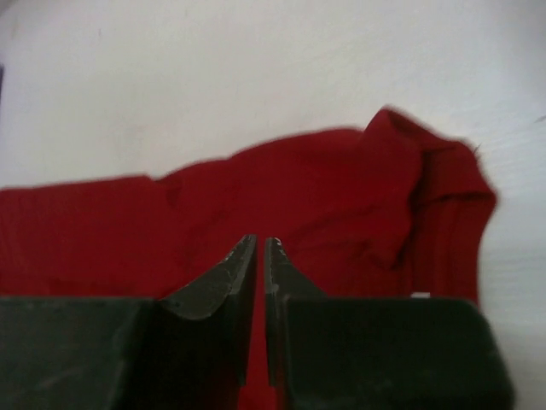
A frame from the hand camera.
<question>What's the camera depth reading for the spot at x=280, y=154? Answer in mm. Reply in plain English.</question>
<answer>Somewhere near 258 millimeters.</answer>
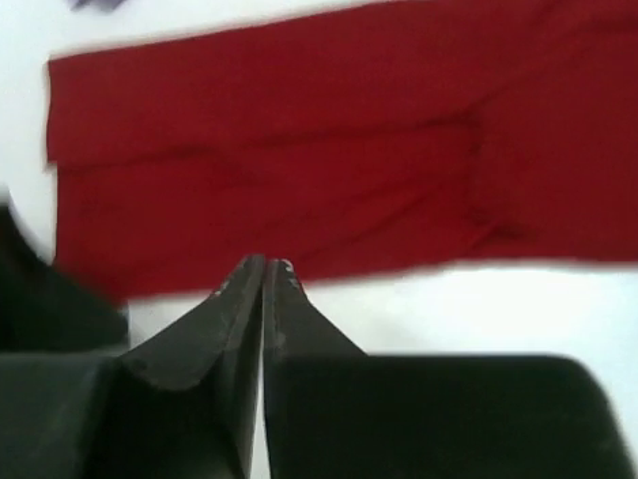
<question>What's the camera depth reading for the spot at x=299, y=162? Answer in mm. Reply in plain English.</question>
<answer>Somewhere near 454 millimeters.</answer>
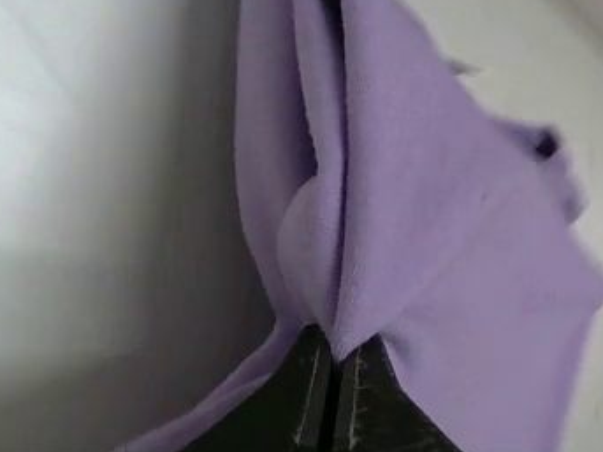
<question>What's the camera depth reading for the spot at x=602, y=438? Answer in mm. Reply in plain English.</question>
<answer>Somewhere near 425 millimeters.</answer>
